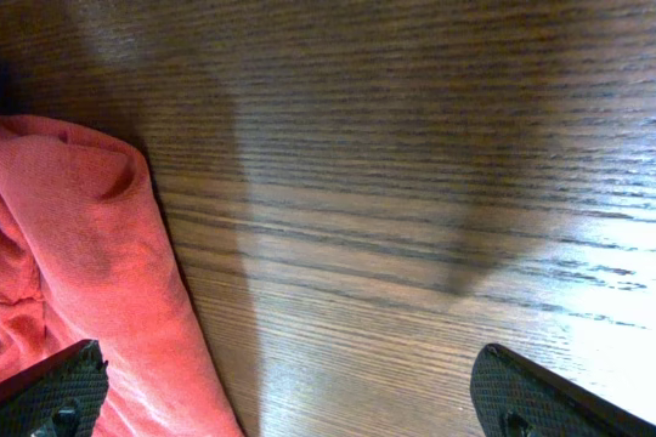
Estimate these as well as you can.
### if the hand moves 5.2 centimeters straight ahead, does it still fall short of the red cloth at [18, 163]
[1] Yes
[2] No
[2]

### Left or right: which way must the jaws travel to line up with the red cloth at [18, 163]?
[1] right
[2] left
[2]

